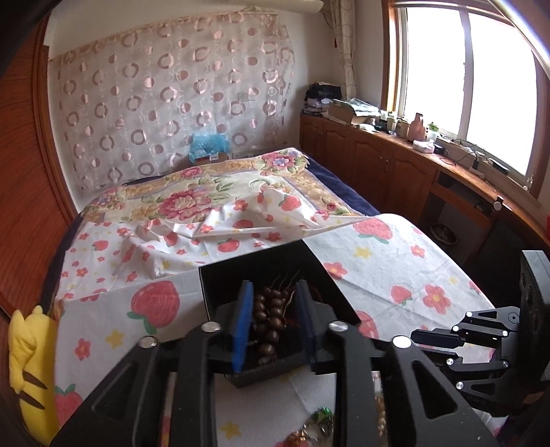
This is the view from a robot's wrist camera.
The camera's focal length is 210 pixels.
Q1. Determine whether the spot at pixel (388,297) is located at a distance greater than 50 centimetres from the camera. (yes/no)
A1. No.

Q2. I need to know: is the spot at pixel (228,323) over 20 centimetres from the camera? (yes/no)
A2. No.

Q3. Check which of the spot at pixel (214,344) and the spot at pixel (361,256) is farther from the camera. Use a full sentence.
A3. Comparing how far the spot at pixel (214,344) and the spot at pixel (361,256) are from the camera, the farther is the spot at pixel (361,256).

